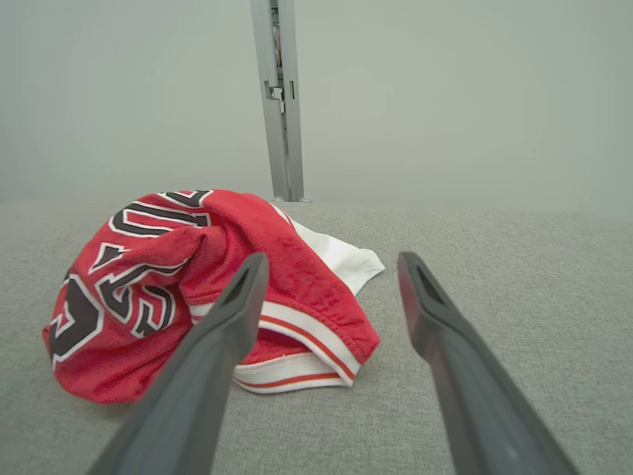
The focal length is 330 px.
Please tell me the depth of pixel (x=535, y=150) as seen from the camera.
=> About 67.9 centimetres from the camera.
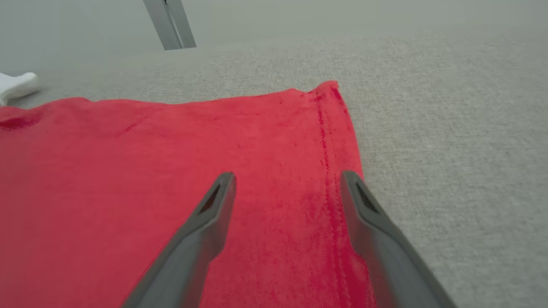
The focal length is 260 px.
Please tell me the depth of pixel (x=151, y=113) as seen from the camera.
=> About 17.6 centimetres from the camera.
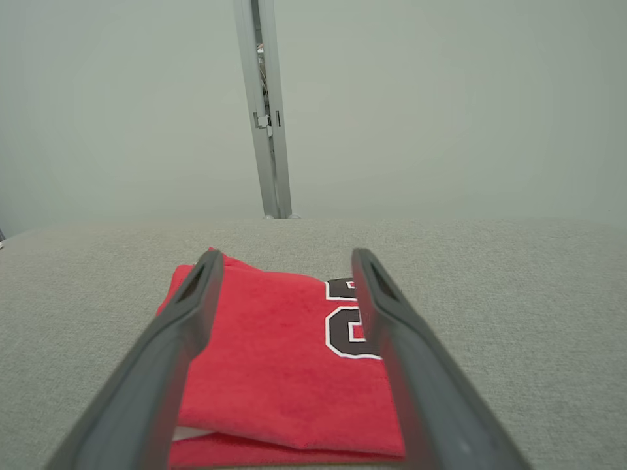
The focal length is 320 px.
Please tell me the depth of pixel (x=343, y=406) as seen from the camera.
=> About 20.8 centimetres from the camera.
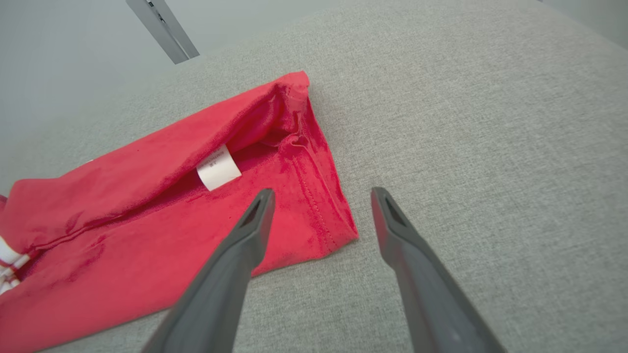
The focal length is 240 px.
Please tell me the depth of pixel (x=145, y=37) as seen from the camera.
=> About 59.6 centimetres from the camera.
